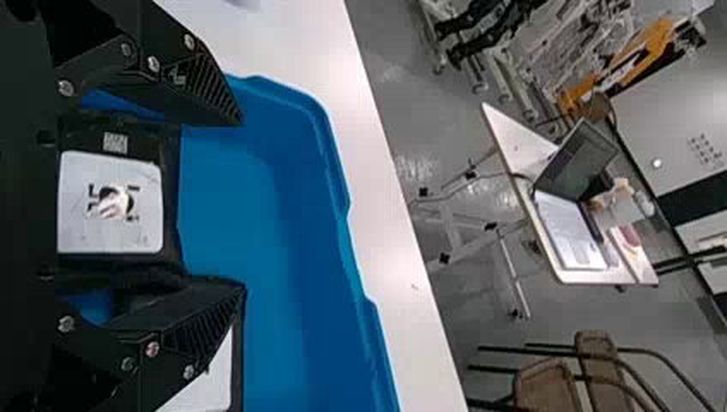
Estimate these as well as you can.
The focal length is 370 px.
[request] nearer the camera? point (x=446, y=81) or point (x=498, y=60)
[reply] point (x=446, y=81)
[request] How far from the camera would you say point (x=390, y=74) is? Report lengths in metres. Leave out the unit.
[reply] 2.48
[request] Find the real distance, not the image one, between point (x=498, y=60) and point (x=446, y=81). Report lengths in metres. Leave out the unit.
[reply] 1.61
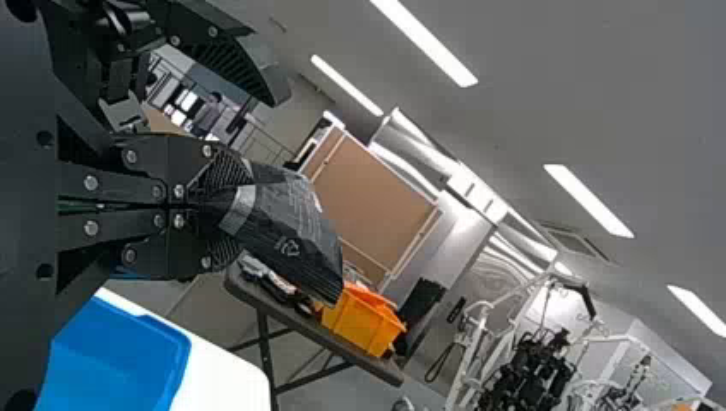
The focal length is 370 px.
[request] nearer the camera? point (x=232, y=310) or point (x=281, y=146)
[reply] point (x=232, y=310)
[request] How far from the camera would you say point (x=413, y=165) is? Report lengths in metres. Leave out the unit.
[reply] 5.03
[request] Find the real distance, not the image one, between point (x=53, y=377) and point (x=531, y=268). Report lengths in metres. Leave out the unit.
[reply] 5.69
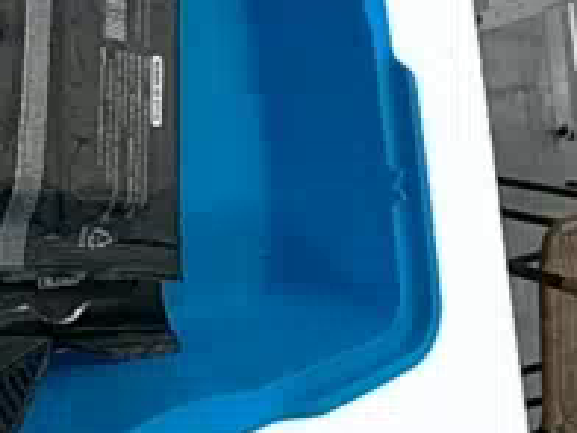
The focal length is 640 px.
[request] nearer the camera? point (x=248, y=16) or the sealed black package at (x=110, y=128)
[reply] sealed black package at (x=110, y=128)
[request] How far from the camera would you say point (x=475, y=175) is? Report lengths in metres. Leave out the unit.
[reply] 0.43
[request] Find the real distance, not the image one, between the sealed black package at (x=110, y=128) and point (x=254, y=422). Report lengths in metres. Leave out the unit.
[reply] 0.11
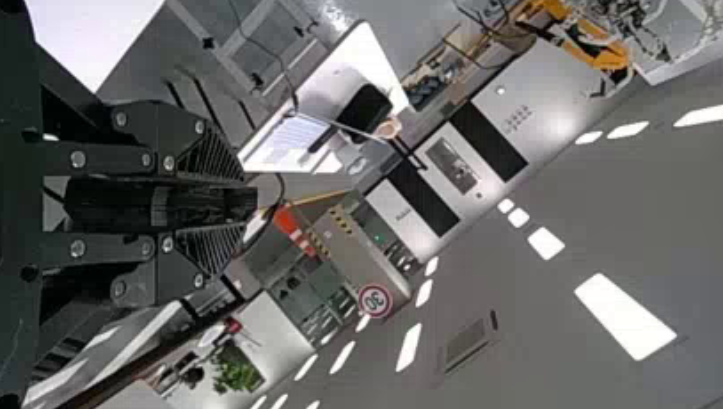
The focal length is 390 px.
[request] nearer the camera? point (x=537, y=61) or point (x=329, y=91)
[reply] point (x=329, y=91)
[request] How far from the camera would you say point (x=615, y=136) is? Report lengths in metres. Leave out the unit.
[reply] 6.75
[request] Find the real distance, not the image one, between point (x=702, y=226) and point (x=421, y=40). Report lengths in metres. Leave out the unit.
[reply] 2.86
